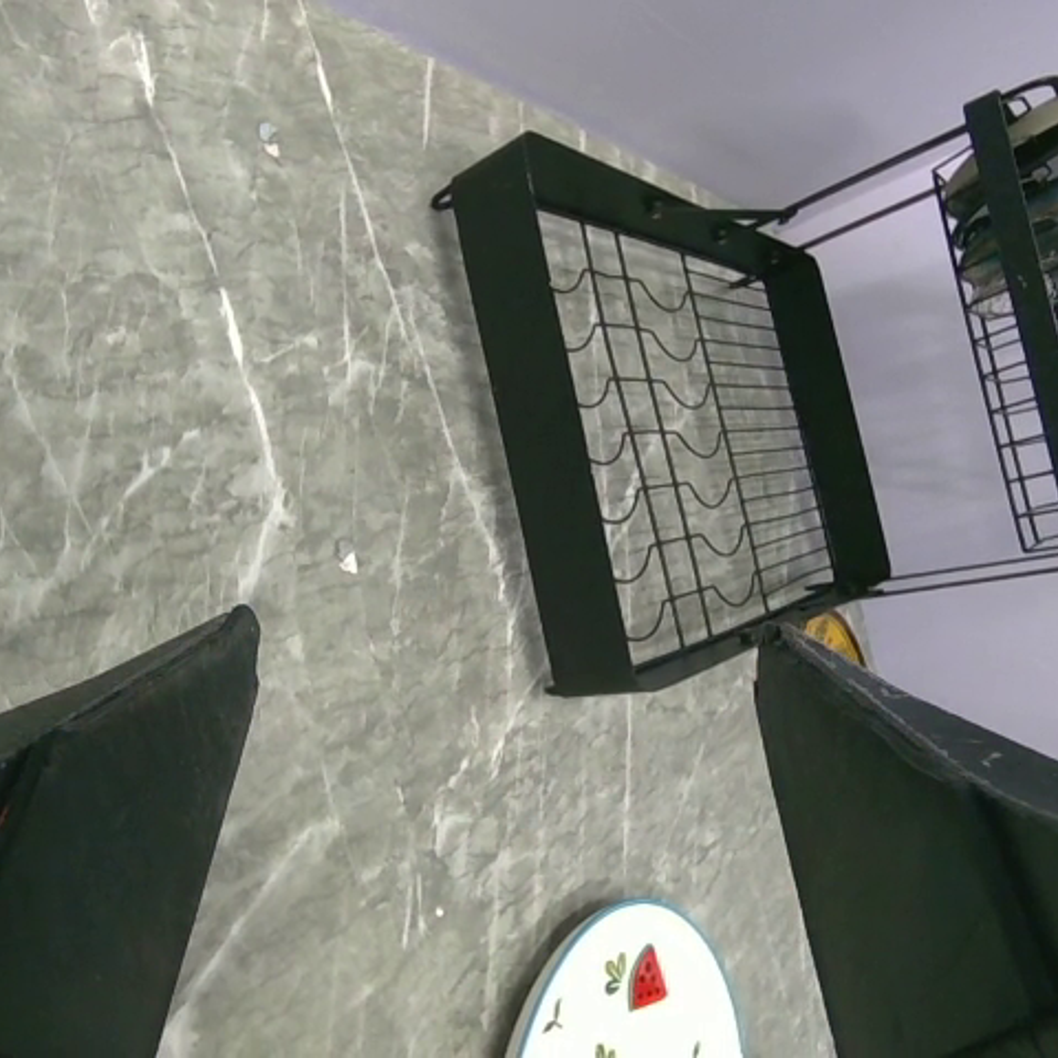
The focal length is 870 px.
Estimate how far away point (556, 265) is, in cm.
52.5
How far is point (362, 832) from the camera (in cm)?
36.0
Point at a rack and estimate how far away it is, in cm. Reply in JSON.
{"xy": [682, 430], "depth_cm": 59.6}
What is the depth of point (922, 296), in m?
0.817
